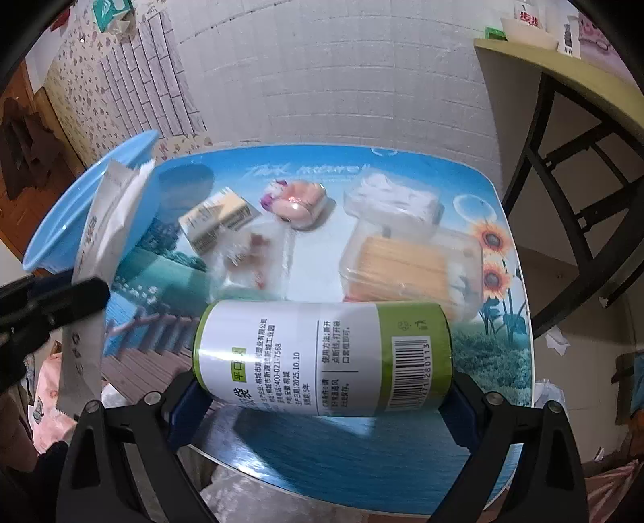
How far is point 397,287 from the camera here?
0.518ft

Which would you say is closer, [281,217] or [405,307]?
[405,307]

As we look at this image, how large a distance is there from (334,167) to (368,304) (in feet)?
0.735

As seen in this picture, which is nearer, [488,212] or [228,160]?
[488,212]

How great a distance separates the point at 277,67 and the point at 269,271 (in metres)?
0.688

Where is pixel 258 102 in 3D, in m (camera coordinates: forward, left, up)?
(0.630, 0.207, 0.560)

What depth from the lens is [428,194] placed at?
0.637 feet

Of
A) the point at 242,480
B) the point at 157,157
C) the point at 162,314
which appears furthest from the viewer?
the point at 157,157

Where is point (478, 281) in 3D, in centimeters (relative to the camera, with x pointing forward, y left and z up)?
(16.1, -11.8, -0.4)

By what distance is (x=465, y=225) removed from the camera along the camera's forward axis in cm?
19.6

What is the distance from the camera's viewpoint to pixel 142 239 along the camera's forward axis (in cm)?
23.6

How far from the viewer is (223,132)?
0.765 metres

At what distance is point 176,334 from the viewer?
160 millimetres

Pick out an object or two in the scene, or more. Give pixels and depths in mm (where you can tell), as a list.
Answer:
- small cardboard box (219, 221): 200 mm
- sachet (109, 225)
- blurred transparent packet (252, 258)

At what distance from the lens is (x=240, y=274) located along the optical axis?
0.614 feet

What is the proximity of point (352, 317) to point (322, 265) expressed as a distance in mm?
104

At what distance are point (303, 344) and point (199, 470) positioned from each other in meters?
0.126

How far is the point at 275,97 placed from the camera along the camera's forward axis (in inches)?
23.67
